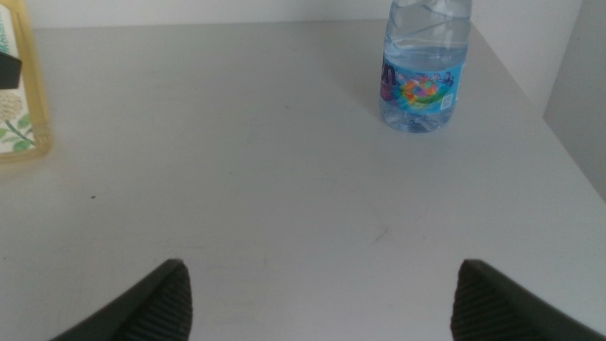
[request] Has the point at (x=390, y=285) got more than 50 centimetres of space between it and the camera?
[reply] No.
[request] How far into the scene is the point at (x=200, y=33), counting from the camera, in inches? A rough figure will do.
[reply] 23 inches.
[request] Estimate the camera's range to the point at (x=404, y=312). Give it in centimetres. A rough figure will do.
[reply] 26 centimetres.
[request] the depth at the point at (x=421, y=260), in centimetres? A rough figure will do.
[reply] 29 centimetres.
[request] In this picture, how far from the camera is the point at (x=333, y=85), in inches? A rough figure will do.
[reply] 18 inches.
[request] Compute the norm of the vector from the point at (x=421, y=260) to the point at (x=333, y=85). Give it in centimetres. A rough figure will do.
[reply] 23 centimetres.
